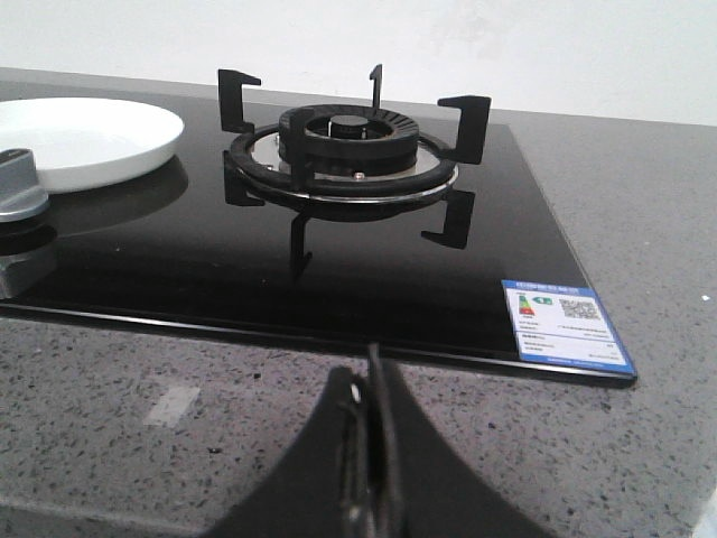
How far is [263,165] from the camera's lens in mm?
408

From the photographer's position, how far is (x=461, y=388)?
0.221m

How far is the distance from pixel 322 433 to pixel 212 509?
4.03 inches

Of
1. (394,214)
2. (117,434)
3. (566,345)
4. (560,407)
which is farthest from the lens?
(394,214)

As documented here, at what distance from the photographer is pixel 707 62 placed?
24.81 inches

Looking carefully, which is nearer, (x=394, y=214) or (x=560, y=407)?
(x=560, y=407)

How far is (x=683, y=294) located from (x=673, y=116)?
1.493 ft

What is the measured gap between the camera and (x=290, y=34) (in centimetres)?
66.7

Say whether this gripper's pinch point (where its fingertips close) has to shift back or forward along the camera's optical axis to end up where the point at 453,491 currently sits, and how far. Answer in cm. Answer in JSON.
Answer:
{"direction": "back", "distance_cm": 4.7}

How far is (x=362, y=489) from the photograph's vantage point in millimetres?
88

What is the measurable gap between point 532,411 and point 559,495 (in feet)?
0.123

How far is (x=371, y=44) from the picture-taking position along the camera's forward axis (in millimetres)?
663

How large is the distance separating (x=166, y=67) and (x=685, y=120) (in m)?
0.641

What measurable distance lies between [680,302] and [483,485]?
27.3 cm

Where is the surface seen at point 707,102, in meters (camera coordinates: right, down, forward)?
(0.414, -0.180, 0.653)

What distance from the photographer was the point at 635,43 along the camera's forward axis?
2.065 ft

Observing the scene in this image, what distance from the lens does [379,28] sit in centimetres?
65.3

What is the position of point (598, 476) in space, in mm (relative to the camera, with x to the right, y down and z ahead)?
(82, 74, 187)

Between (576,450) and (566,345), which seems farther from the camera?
(566,345)

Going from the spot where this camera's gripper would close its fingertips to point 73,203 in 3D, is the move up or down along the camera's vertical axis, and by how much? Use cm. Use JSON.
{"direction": "up", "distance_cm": 6.4}

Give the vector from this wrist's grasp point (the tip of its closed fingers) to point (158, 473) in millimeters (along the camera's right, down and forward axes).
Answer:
(-66, 37, 61)

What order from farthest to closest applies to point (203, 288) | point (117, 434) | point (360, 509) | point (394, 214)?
point (394, 214) > point (203, 288) > point (117, 434) > point (360, 509)

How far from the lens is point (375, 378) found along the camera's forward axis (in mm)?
104

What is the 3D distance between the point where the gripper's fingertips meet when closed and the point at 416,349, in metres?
0.119

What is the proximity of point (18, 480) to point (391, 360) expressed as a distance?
5.39 inches

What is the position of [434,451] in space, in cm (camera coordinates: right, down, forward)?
(1.1, 2.8, 8.0)
